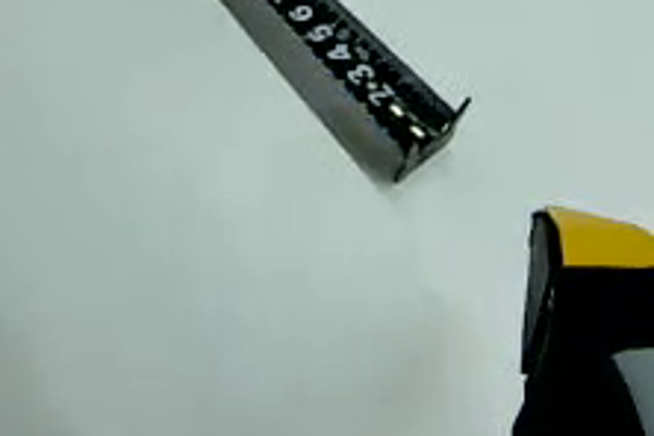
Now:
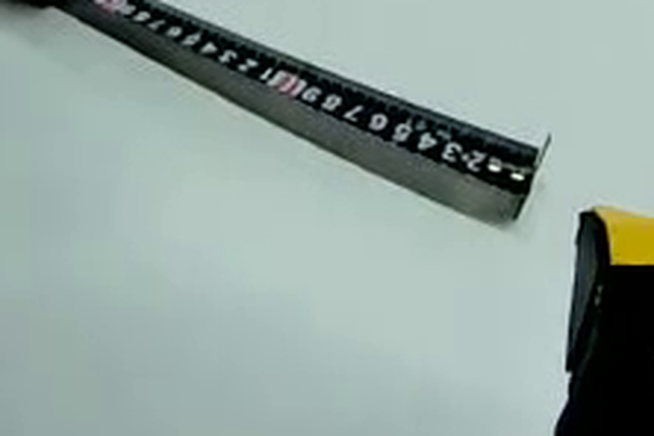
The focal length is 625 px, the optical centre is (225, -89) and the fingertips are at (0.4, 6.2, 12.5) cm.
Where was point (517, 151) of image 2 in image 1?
[430, 104]
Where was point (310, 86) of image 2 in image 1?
out of view
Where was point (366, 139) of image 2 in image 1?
[282, 29]
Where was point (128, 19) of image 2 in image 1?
out of view
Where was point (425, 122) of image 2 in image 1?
[349, 32]
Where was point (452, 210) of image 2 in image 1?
[336, 140]
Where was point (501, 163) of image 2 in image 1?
[406, 109]
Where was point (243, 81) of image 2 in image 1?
out of view
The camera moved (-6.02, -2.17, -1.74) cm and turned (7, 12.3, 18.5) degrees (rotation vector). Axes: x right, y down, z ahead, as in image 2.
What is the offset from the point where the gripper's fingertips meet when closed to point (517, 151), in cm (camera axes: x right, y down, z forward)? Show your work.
In image 1: (430, 104)
Lens distortion: too large to triangulate
Depth by eye ≈ 19.0 cm
Right of the camera ≈ 10.2 cm
Down from the camera ≈ 8.4 cm
From the fingertips = (right, down, depth) - fingertips = (10.2, 8.4, 19.0) - (0.4, 6.2, 12.5) = (9.8, 2.2, 6.5) cm
If I closed now, would that point be between the fingertips? no
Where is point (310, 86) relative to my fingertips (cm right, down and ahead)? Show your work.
In image 1: out of view, so can't triangulate
Depth by eye ≈ 23.3 cm
Right of the camera ≈ 3.3 cm
Down from the camera ≈ 6.7 cm
From the fingertips = (right, down, depth) - fingertips = (3.3, 6.7, 23.3) - (0.4, 6.2, 12.5) = (2.9, 0.5, 10.8) cm
If I closed now, would that point be between the fingertips? no
